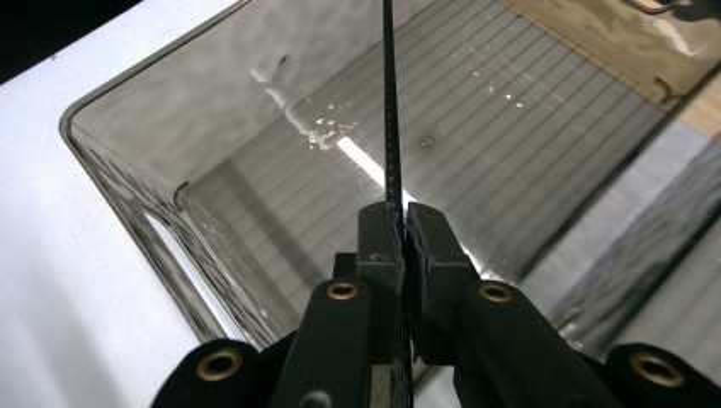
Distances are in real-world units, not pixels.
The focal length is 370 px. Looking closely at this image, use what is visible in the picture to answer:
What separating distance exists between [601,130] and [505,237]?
8.6cm

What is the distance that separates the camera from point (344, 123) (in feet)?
0.721

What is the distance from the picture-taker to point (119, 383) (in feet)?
0.585

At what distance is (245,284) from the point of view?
190mm

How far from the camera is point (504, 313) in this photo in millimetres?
62

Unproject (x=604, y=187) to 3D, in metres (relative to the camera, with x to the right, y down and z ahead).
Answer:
(0.129, -0.009, 0.195)

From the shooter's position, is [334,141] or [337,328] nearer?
[337,328]

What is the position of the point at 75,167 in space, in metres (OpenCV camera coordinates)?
(-0.175, -0.023, 0.226)

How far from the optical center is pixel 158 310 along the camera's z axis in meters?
0.190

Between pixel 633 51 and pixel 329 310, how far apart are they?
0.252 m

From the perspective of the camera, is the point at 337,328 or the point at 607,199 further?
the point at 607,199

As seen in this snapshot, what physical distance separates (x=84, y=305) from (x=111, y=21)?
0.206 metres

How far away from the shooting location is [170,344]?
18.3 centimetres

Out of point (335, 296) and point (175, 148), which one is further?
point (175, 148)

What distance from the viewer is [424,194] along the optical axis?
7.90 inches

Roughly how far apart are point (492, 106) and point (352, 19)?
95 mm

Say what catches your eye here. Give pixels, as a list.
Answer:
- black chopstick (391, 102)

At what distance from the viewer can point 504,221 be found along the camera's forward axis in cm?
19.2
